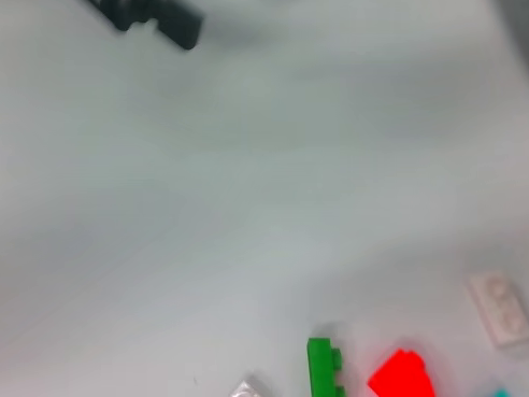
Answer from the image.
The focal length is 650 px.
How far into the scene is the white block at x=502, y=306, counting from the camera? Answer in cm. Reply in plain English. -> The distance between the lens and the white block at x=502, y=306 is 29.9 cm.
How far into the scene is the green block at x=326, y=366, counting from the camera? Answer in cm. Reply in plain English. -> The distance between the lens and the green block at x=326, y=366 is 28.6 cm.
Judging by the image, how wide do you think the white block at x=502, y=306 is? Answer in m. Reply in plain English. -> The white block at x=502, y=306 is roughly 0.020 m across.
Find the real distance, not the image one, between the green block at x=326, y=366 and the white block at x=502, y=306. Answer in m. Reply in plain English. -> The green block at x=326, y=366 and the white block at x=502, y=306 sit about 0.086 m from each other.
